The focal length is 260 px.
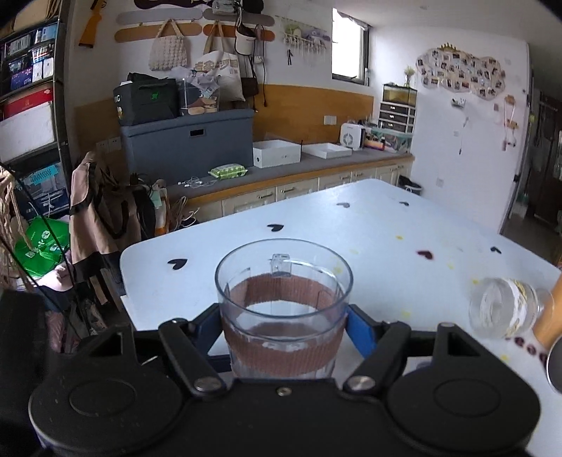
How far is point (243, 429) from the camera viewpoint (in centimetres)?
4.3

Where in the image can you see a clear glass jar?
[502, 309]

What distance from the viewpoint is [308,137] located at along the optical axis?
2.140 m

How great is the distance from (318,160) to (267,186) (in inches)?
19.65

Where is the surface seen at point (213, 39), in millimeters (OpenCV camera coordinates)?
(-480, -1334, 1275)

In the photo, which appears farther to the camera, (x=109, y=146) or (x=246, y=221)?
(x=109, y=146)

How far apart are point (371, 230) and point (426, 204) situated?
245 mm

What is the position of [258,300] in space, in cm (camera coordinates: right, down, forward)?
(-1.7, 3.4, 15.4)

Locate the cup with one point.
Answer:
(283, 316)

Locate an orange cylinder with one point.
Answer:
[547, 316]

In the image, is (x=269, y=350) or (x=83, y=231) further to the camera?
(x=83, y=231)

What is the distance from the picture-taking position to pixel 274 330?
104 millimetres

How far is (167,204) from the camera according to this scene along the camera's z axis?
88.1 cm

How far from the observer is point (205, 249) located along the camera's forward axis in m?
0.384

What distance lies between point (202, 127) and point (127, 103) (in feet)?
1.392

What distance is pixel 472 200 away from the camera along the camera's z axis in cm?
193.3

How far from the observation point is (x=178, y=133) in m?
1.146

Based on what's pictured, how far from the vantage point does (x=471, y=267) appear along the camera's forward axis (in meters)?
0.357

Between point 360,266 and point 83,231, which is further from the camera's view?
point 83,231

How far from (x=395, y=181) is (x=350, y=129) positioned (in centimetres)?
65.4
